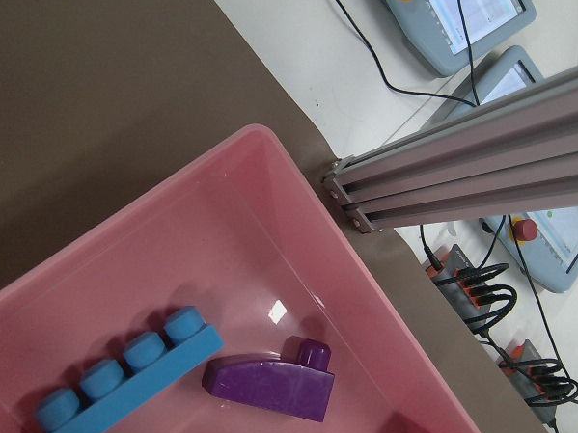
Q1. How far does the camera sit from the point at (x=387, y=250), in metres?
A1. 0.426 metres, roughly.

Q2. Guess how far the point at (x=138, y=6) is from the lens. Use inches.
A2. I'd say 14.3 inches.

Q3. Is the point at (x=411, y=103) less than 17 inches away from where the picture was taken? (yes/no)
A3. No

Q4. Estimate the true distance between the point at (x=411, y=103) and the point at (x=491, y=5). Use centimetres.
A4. roughly 19.0 centimetres

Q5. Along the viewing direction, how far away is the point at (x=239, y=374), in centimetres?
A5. Around 33.1 centimetres.

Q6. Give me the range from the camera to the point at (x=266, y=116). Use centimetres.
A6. Somewhere near 39.4 centimetres.

